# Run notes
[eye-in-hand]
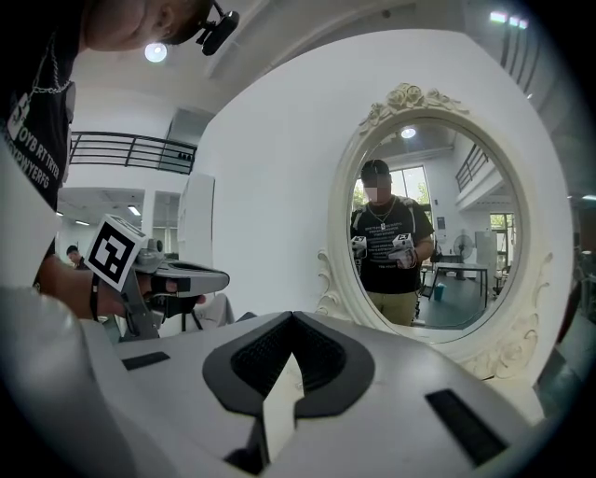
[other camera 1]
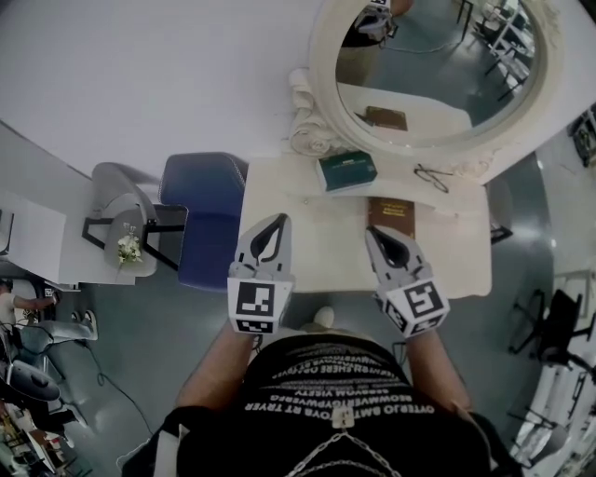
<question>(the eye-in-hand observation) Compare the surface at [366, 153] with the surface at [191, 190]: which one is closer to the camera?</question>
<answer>The surface at [366, 153]</answer>
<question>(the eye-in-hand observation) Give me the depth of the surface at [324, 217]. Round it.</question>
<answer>44 centimetres</answer>
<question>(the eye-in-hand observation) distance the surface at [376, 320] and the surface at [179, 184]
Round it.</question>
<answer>376 centimetres</answer>
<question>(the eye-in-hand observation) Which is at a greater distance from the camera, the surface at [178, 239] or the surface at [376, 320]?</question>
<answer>The surface at [178, 239]</answer>
